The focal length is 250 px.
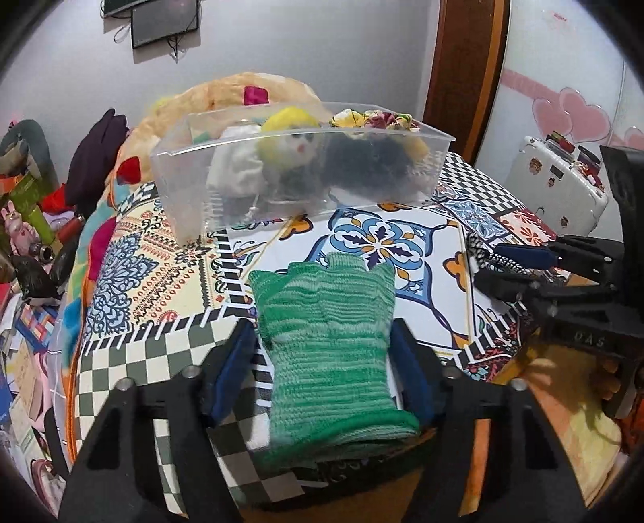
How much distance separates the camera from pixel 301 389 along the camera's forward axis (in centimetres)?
8.1

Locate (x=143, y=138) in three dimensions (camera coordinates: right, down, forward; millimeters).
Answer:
(-543, -366, 536)

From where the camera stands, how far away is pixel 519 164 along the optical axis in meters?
0.582

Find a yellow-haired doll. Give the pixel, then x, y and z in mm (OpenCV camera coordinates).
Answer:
(290, 137), at (-21, -80, 147)

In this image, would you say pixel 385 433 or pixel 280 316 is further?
pixel 280 316

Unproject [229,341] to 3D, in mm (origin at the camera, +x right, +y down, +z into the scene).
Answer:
(-38, 33, 91)

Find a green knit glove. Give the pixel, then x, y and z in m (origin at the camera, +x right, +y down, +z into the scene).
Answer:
(328,346), at (0.002, 0.035, 0.094)

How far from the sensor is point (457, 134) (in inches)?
66.12

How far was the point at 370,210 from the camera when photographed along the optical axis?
0.215 meters

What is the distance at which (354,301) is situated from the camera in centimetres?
11.0

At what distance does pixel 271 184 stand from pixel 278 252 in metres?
0.049

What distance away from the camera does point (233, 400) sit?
0.250ft

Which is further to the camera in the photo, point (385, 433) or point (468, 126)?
point (468, 126)

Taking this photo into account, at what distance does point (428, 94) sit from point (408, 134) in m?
2.298

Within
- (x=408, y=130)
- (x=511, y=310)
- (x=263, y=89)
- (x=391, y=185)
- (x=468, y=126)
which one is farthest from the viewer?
(x=468, y=126)

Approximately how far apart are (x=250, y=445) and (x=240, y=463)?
0.034 feet

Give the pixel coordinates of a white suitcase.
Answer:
(560,181)

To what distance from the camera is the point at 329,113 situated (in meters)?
0.287

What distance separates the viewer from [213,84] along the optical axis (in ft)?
1.960

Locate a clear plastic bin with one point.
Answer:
[302,181]

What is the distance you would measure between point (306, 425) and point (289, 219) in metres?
0.156
